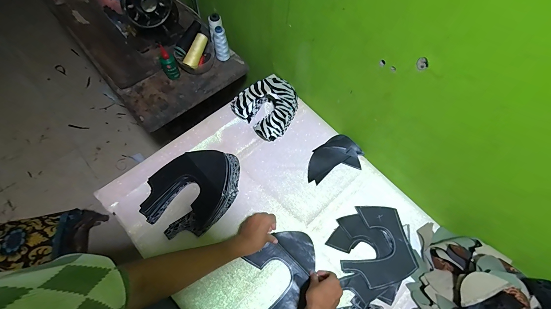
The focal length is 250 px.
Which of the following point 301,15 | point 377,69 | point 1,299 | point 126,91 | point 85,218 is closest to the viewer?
point 1,299

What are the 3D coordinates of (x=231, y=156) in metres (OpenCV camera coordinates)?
(-0.120, 0.007, 0.688)

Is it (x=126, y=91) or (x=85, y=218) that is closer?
(x=126, y=91)

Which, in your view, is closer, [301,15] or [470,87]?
[470,87]

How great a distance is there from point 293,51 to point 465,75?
0.435 meters

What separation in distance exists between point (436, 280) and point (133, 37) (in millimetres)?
1136

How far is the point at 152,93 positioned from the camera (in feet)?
2.640

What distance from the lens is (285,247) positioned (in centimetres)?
61.7

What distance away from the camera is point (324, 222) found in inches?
25.55

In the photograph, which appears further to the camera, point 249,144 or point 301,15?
point 249,144

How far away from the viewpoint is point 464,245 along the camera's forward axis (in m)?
0.587

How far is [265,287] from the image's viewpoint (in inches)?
23.12

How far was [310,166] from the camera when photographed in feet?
2.333

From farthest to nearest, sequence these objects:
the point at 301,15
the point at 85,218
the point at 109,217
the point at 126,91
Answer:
the point at 109,217 > the point at 85,218 > the point at 126,91 > the point at 301,15

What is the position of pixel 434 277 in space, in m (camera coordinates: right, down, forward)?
(0.368, 0.284, 0.578)

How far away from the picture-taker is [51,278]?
0.236m

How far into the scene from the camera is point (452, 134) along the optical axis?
484 millimetres

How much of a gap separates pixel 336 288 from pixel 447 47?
1.577 feet

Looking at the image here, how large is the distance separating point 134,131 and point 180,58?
3.384 ft

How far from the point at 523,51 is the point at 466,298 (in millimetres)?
467

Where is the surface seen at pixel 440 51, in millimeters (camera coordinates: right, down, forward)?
(263, -166, 400)

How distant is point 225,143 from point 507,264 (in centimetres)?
72.0

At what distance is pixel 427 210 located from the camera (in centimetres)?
65.5
